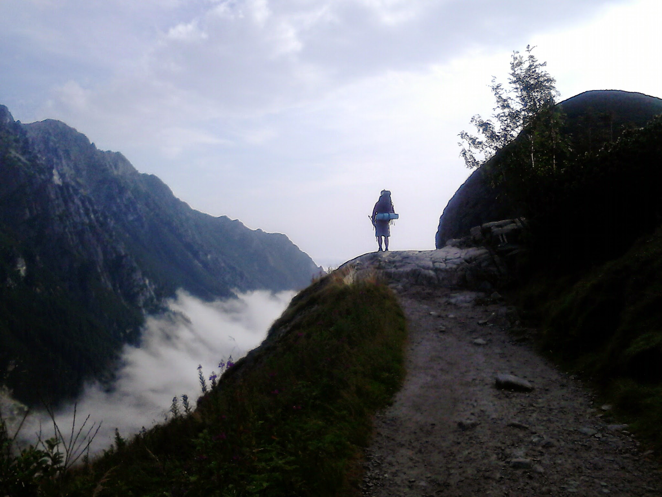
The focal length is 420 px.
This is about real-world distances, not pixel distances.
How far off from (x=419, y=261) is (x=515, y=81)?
1462cm

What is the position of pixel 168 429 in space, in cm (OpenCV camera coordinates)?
(-320, 357, 823)

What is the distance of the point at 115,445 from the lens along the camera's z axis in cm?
864

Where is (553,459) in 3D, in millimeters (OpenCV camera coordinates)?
(3036, 2886, 5699)

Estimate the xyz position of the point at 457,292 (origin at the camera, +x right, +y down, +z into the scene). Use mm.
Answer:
(4976, 1748, 16406)

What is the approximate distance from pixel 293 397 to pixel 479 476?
12.2 feet

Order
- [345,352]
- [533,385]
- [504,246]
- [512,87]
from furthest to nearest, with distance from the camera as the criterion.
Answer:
[512,87] → [504,246] → [345,352] → [533,385]

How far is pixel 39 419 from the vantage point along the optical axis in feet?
10.8

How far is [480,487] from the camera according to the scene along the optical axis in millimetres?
5297

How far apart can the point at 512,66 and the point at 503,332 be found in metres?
20.7

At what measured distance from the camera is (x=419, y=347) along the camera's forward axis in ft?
38.0

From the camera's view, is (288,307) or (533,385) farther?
(288,307)

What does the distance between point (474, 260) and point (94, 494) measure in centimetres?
1670

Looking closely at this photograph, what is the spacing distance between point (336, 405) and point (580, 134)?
29393 millimetres

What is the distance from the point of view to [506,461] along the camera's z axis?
5.80m

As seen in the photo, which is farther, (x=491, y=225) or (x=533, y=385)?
(x=491, y=225)

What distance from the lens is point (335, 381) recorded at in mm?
8430

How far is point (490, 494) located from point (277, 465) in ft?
9.09

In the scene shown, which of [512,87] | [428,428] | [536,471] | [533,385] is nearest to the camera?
[536,471]

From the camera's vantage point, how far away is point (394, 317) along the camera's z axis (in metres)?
13.3

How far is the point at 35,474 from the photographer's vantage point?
14.3 feet

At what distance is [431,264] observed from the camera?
18.8 meters

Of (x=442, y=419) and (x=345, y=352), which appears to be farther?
(x=345, y=352)
